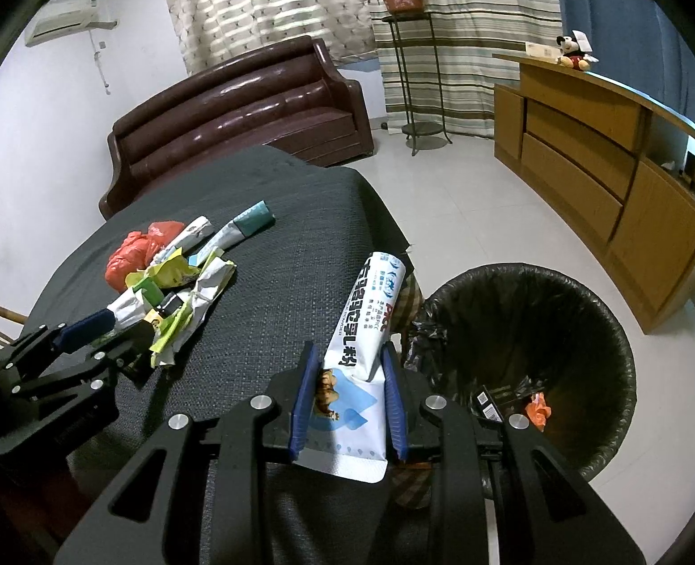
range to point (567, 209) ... 34.0 inches.
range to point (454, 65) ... 51.0 inches.
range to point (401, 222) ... 45.4 inches.
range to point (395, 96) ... 67.4 inches.
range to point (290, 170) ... 15.2 inches.
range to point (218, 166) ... 18.0 inches.
